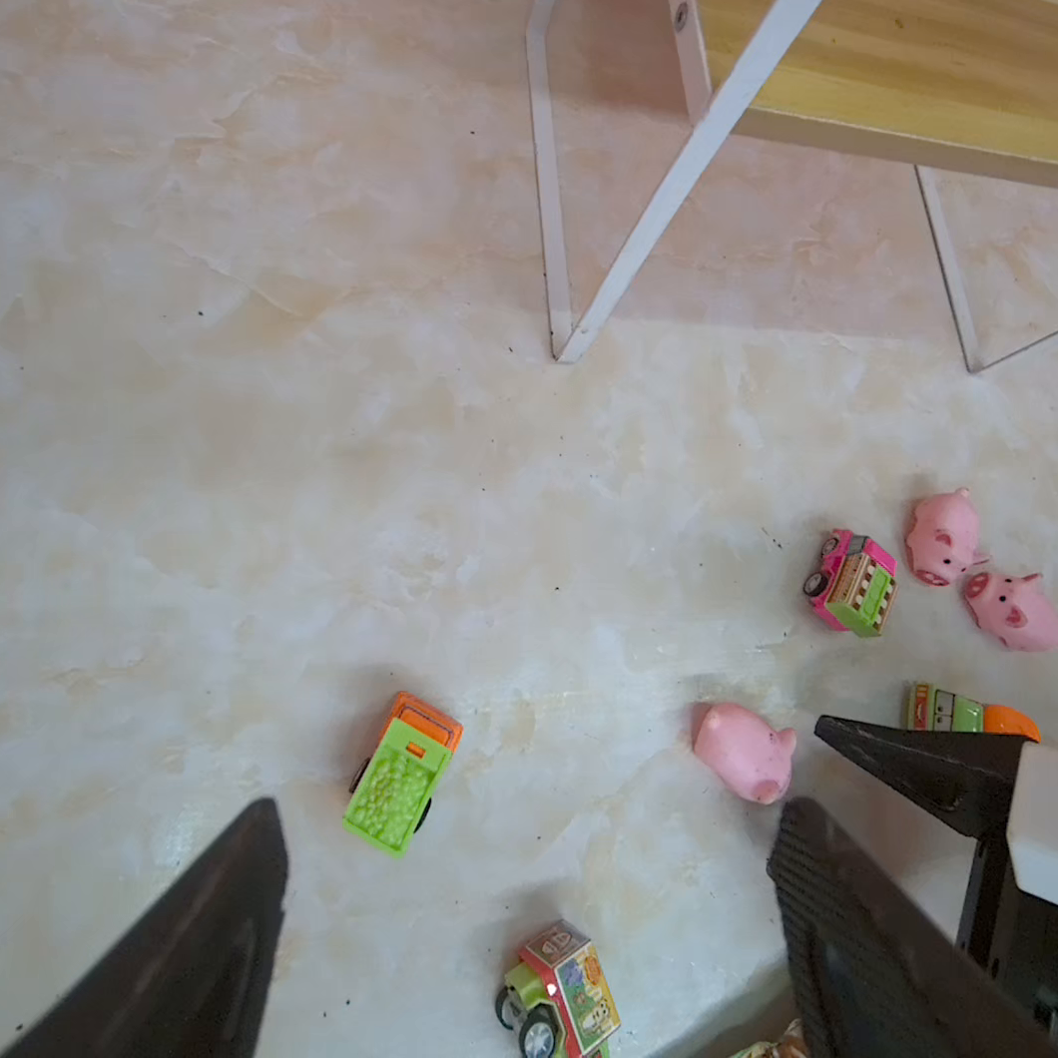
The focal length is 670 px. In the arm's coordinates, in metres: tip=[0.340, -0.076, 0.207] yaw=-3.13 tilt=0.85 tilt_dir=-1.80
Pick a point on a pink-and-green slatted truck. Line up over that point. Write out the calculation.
Pink-and-green slatted truck: at (851, 580)
Where the gripper would land: (412, 756)
Gap right in the image ≈ 0.206 m
Gap up in the image ≈ 0.069 m
Image right, in the arm's axes = (cos(yaw), sin(yaw)) = (cos(-3.13), sin(-3.13)) = (-1.000, -0.012)
Image up, in the arm's axes = (-sin(yaw), cos(yaw)) = (0.012, -1.000)
Move = gap right × image right + gap up × image up = 0.206 × (-1.000, -0.012) + 0.069 × (0.012, -1.000) = (-0.205, -0.071) m
New position = tip + move = (0.340, -0.076) + (-0.205, -0.071) = (0.135, -0.147) m
Distance to move = √((-0.205)² + (-0.071)²) = 0.217 m
Lined up before the move (within 0.02 m)? 0.217 ≥ 0.02, so no
